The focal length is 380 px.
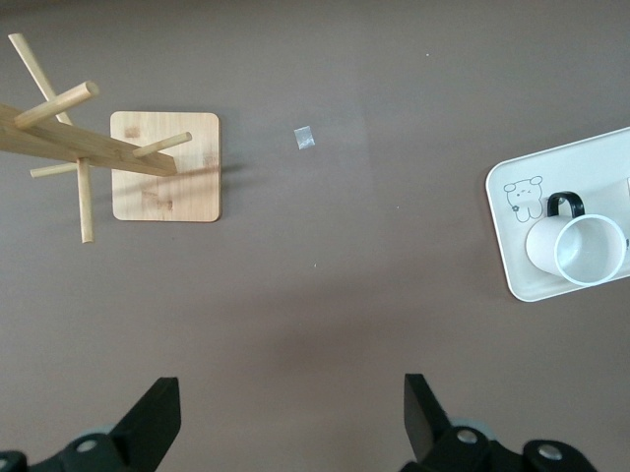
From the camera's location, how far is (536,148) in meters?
0.57

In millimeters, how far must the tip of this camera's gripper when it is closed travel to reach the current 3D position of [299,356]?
453

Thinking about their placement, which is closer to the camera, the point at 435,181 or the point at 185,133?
the point at 185,133

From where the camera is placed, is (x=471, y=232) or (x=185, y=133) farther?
(x=471, y=232)

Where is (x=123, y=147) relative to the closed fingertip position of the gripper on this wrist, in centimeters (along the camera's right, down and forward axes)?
(-20.3, -16.4, 25.2)

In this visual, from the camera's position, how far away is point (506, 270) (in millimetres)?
580

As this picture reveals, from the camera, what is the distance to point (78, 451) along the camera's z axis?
0.10m

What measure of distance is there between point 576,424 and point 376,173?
20.21 inches

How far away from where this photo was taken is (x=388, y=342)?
597 millimetres

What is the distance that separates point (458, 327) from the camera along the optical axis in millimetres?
594

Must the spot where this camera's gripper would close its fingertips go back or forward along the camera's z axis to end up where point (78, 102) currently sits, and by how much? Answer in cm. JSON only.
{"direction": "forward", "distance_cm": 8.2}

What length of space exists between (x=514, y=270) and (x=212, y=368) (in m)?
0.49

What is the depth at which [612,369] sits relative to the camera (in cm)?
59.7

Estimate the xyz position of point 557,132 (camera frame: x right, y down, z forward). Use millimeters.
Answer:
(359, -162, 566)

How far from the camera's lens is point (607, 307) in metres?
0.59

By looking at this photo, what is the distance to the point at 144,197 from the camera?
1.892ft

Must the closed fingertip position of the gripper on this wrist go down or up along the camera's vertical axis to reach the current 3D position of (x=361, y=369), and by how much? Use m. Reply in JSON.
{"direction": "down", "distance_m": 0.142}

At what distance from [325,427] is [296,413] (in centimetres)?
5.1

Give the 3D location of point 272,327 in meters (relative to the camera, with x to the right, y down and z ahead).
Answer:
(-0.072, 0.137, 0.597)

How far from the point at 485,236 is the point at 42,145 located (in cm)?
55.5

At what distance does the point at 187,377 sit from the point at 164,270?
0.17 m

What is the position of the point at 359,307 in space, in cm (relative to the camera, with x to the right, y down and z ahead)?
(6.5, 10.4, 59.2)

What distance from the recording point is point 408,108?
22.26 inches

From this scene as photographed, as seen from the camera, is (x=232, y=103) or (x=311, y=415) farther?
(x=311, y=415)

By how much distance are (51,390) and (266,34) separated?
653 mm
